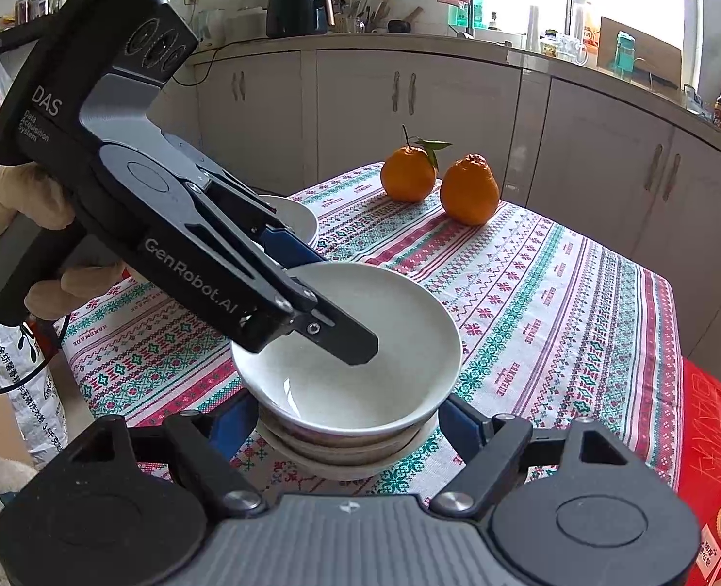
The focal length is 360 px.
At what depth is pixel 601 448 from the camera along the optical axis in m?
0.070

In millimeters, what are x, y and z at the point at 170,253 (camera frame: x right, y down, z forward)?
(-51, -11, 87)

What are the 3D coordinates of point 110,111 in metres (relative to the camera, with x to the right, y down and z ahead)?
(-0.095, -0.072, 0.102)

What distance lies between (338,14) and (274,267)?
1.659 m

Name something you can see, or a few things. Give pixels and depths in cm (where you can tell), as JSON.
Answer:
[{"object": "white bowl", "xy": [369, 396], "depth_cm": 17.5}, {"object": "red gift box", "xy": [716, 465]}]

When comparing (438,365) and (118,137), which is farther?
(438,365)

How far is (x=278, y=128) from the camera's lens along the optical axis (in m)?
1.421

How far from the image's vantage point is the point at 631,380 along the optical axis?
263 mm

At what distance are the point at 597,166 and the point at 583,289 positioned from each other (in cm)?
70.0

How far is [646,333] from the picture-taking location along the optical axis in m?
0.312

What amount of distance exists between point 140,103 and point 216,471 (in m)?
0.156

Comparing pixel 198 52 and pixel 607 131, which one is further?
pixel 198 52

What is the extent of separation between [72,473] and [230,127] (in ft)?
6.100

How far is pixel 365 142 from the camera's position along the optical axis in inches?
48.74

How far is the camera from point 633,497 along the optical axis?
0.142 ft

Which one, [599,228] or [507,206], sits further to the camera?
[599,228]

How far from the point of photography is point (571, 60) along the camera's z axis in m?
0.786

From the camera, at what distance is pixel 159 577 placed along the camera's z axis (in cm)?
3.1
